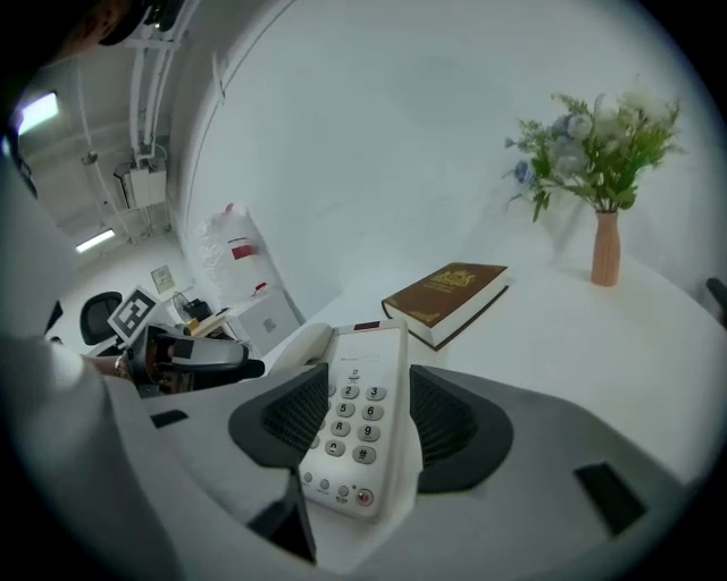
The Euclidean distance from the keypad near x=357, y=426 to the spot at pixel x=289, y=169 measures seventy-five centimetres.
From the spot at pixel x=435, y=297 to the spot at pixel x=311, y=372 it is twenty-five centimetres.
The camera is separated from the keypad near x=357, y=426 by thirteen centimetres.
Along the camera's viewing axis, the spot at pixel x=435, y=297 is twenty-eight centimetres out.
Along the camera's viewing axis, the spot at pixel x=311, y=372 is ten centimetres out.
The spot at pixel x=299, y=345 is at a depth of twenty-one centimetres.
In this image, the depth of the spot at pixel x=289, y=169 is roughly fifty-four centimetres.
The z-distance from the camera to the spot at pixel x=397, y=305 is thirty-one centimetres.
